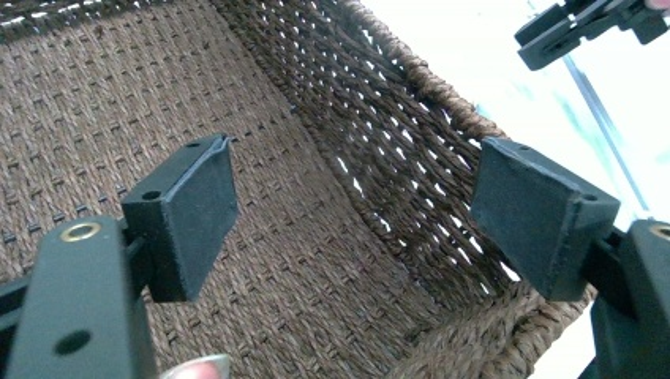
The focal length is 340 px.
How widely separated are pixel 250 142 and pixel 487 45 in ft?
0.907

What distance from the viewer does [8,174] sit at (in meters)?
0.215

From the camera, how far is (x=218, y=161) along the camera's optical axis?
0.324 feet

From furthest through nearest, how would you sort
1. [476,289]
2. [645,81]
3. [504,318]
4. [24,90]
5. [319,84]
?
[645,81], [24,90], [319,84], [476,289], [504,318]

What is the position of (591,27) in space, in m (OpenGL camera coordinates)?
(0.186, 0.118, -0.246)

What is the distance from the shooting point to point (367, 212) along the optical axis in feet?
0.763

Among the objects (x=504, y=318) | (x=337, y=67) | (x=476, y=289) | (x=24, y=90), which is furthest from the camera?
(x=24, y=90)

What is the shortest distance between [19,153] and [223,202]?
213 millimetres

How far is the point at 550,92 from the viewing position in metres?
0.337

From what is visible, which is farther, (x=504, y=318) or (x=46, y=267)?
(x=504, y=318)

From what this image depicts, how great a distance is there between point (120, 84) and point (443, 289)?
27.5 centimetres

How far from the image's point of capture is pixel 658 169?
0.996 feet

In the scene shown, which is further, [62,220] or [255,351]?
[62,220]

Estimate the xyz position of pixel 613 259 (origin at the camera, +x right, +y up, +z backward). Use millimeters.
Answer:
(59, -15, -71)

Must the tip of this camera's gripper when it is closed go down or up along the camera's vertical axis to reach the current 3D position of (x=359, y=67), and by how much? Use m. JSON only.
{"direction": "up", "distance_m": 0.060}

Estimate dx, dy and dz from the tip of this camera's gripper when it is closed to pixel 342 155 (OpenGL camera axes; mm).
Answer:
(0, 19, -132)

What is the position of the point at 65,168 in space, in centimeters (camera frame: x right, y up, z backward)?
(-17.6, 1.4, -22.2)

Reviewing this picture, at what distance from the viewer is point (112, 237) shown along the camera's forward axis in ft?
0.224

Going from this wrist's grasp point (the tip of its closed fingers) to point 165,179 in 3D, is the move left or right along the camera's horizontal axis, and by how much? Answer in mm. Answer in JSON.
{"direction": "left", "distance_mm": 45}

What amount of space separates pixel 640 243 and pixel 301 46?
0.686 feet

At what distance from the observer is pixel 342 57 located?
0.627 ft

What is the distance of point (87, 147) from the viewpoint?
0.232 metres

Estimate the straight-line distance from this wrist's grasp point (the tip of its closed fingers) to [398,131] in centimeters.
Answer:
7.9

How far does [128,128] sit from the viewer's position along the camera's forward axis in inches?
9.62

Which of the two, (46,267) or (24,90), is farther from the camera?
(24,90)

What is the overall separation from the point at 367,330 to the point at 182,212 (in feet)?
0.498

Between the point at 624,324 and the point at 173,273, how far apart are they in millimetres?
95
